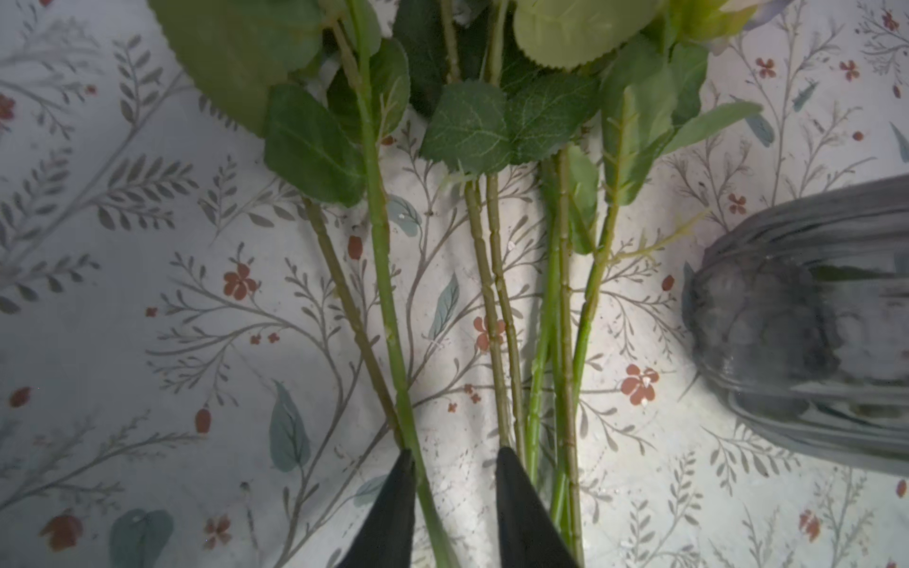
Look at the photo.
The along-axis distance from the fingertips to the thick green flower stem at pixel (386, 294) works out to 4.1 cm.
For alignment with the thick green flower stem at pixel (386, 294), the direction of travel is left.
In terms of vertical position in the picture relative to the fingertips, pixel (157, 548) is further down.
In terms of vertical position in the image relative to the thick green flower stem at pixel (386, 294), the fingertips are further down.
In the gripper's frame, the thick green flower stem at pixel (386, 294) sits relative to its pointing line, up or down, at 3.3 cm up.
